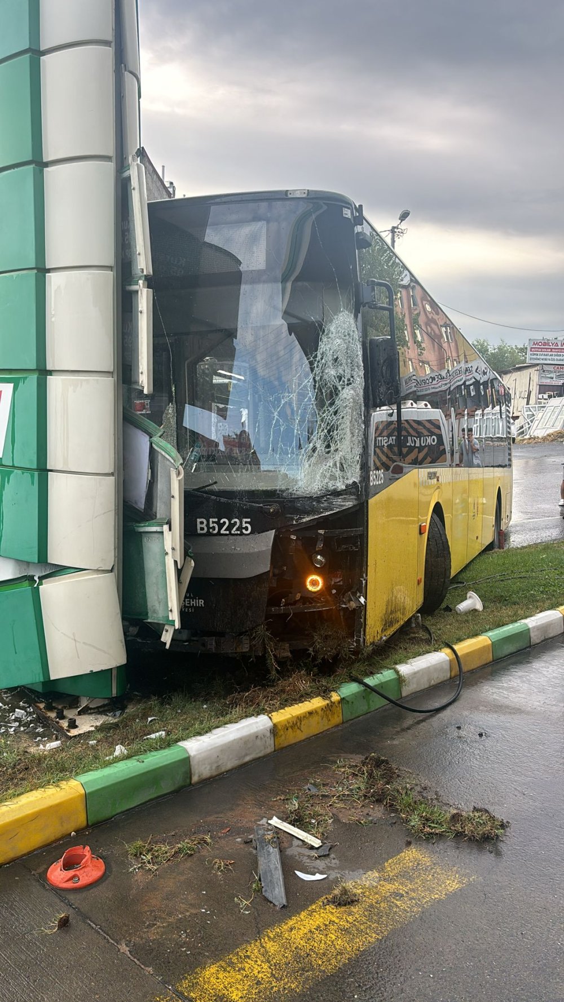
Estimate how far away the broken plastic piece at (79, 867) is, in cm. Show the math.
Endpoints: (47, 871), (105, 870)
Actual size ≈ 25.5 cm
Apparent size = √((105 - 47)² + (871 - 870)²) = 58 px
Focal length ≈ 770 px
Distance from the camera = focal length · actual size / apparent size = 770 · 25.5 / 58 = 338.5 cm
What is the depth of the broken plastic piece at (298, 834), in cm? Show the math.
Endpoints: (269, 819), (321, 846)
Actual size ≈ 28.5 cm
Apparent size = √((321 - 269)² + (846 - 819)²) = 59 px
Distance from the camera = focal length · actual size / apparent size = 770 · 28.5 / 59 = 371.9 cm
